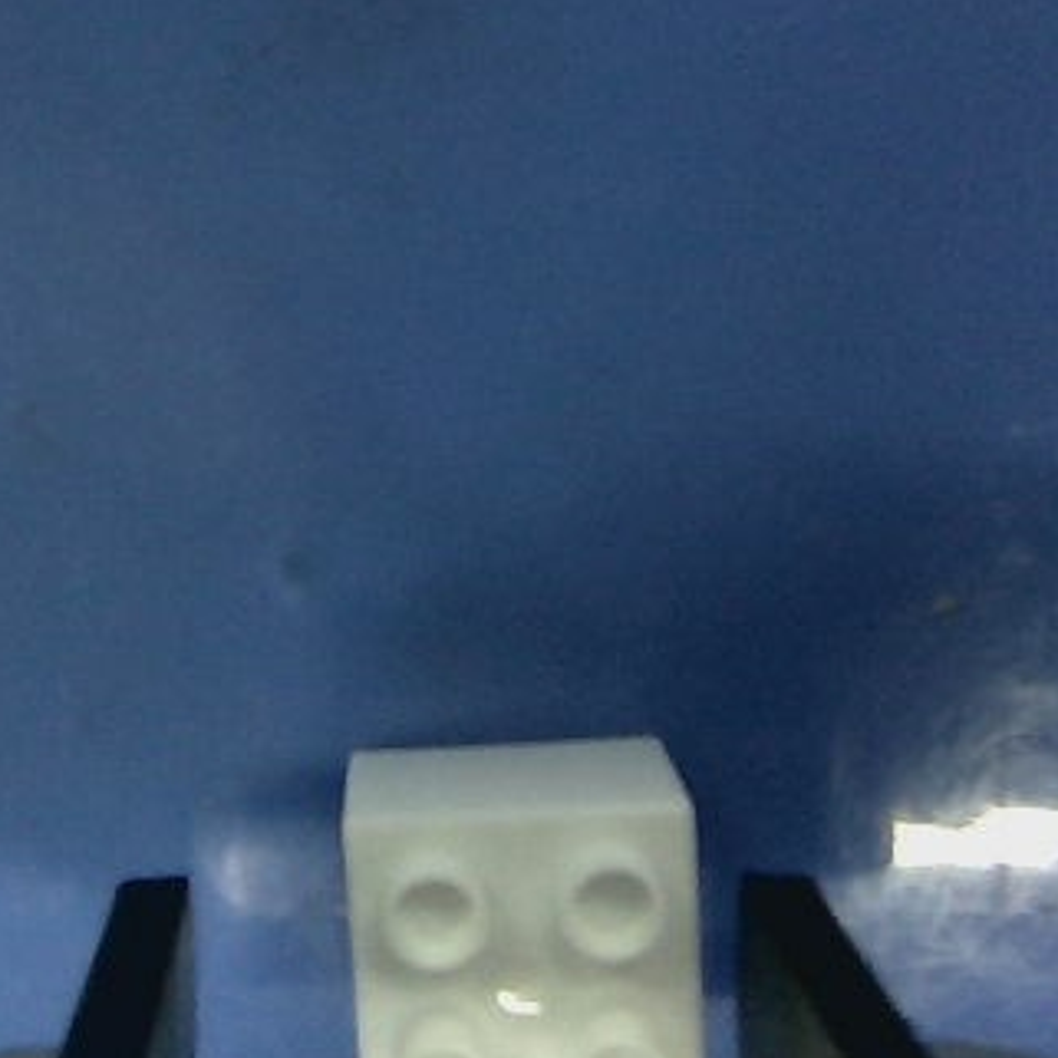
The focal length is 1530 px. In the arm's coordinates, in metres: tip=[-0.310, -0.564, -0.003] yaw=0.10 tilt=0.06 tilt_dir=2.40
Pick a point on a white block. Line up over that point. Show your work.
White block: pixel (519, 983)
Where the gripper would land: (479, 943)
Gap right in the picture ≈ 0.003 m
Gap up in the picture ≈ 0.004 m
Picture right, in the arm's axes = (cos(yaw), sin(yaw)) = (cos(0.10), sin(0.10)) = (0.995, 0.100)
Picture up, in the arm's axes = (-sin(yaw), cos(yaw)) = (-0.100, 0.995)
Move = gap right · picture right + gap up · picture up = 0.003 · (0.995, 0.100) + 0.004 · (-0.100, 0.995) = (0.003, 0.004) m
New position = tip + move = (-0.310, -0.564) + (0.003, 0.004) = (-0.307, -0.560) m
Distance to move = √(0.003² + 0.004²) = 0.005 m
Already lined up (within 0.02 m)? 0.005 < 0.02, so yes
